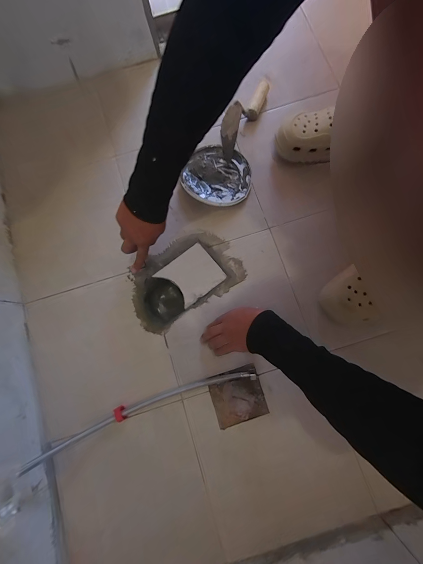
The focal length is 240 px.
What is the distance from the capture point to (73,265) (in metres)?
0.548

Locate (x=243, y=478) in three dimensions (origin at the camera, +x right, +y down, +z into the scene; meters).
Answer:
(0.062, 0.383, 0.460)

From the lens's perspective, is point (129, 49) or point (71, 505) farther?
point (129, 49)

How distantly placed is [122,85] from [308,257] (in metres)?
0.671

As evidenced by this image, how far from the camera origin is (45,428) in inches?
19.08

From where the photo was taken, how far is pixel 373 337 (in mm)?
503

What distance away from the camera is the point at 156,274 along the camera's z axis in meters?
0.539

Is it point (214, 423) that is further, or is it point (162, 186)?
point (214, 423)

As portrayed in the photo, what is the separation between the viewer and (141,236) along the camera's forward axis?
1.412 ft

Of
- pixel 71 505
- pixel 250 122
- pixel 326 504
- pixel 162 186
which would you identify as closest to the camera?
pixel 162 186

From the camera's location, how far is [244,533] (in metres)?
0.470

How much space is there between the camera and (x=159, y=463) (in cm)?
45.7

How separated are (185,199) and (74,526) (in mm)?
691

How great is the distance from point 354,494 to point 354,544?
0.362 feet

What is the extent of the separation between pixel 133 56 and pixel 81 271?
57.5cm

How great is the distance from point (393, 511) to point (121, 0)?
134.5 cm

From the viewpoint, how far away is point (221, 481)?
1.500 feet

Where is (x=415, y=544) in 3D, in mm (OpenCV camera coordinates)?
(326, 420, 379)

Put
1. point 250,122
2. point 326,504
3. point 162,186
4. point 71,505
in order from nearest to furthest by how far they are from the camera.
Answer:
1. point 162,186
2. point 71,505
3. point 326,504
4. point 250,122

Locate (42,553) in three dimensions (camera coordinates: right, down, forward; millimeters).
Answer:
(-280, 450, 392)

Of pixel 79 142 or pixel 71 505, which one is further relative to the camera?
pixel 79 142

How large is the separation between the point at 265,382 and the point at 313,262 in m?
0.298

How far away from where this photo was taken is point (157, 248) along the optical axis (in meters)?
0.548
